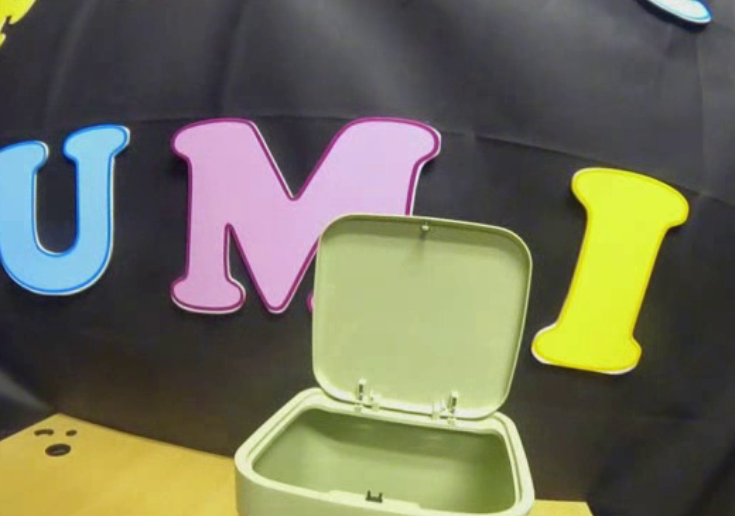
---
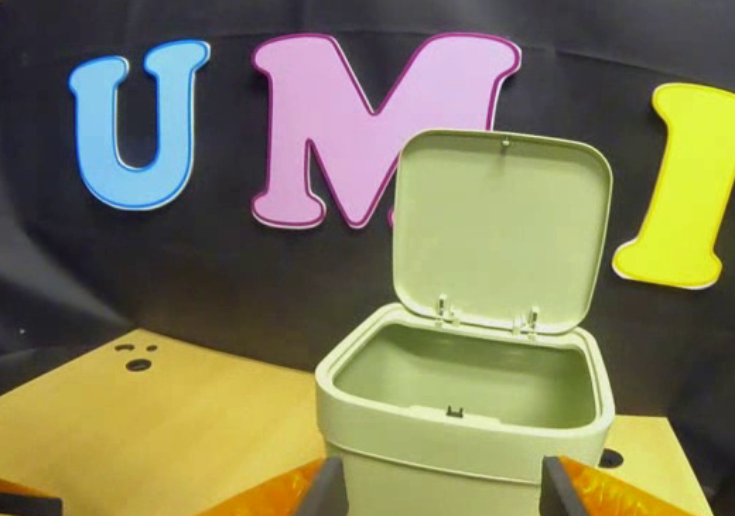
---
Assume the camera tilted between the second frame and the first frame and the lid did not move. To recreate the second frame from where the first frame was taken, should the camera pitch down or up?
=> Down
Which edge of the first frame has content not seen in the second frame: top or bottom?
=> Top
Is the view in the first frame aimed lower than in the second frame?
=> No
